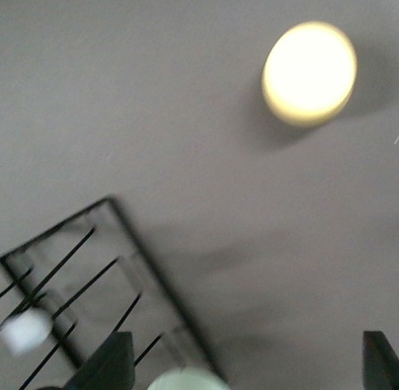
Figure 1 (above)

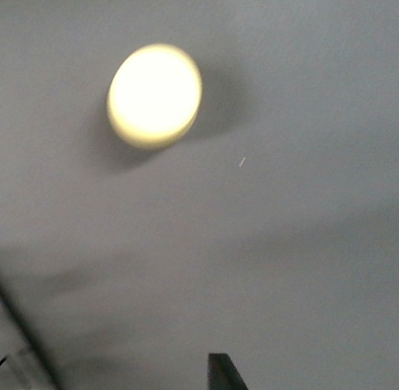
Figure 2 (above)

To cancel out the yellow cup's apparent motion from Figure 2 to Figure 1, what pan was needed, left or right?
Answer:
right
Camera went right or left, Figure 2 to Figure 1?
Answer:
left
